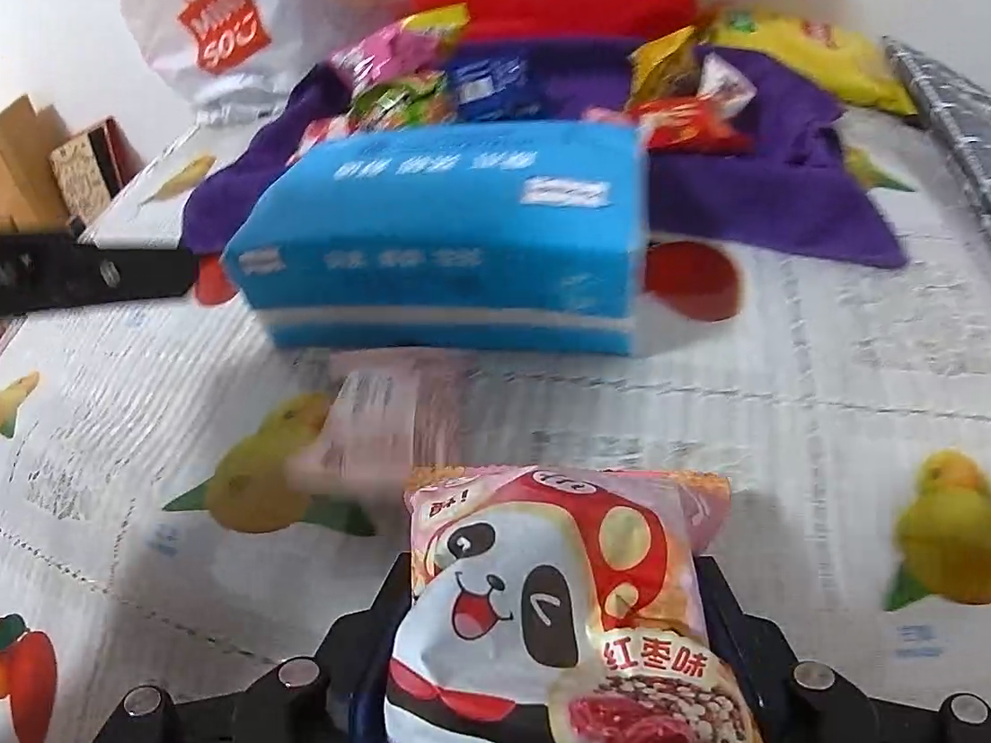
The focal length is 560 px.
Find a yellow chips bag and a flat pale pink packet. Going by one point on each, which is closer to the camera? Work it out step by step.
Yellow chips bag: at (805, 50), depth ~ 33.3 cm
Flat pale pink packet: at (375, 428), depth ~ 17.0 cm
Depths: 17.0 < 33.3
Closer to the camera: flat pale pink packet
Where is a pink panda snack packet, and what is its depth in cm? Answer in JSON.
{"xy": [564, 624], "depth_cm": 7.4}
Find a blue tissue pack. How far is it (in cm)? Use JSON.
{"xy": [455, 237], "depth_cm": 16.4}
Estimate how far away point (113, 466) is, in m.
0.185
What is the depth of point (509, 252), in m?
0.164
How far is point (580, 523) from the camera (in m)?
0.086
